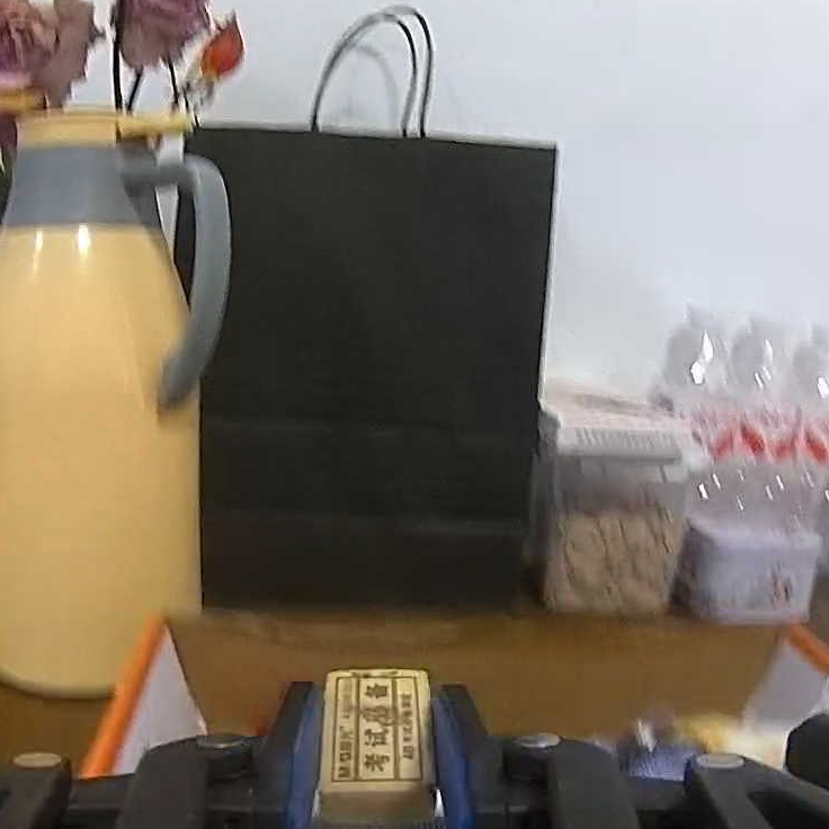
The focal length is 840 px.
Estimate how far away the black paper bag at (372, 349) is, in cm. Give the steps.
True size: about 32.3 cm
Edges: (372, 135), (372, 603)
Size in the image = 603 - 135 = 468 px
Distance from the camera = focal length * true size / size in the image = 840 * 32.3 / 468 = 58.0 cm
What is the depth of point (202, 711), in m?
0.402
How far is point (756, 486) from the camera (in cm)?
66.4
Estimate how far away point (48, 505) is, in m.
0.414
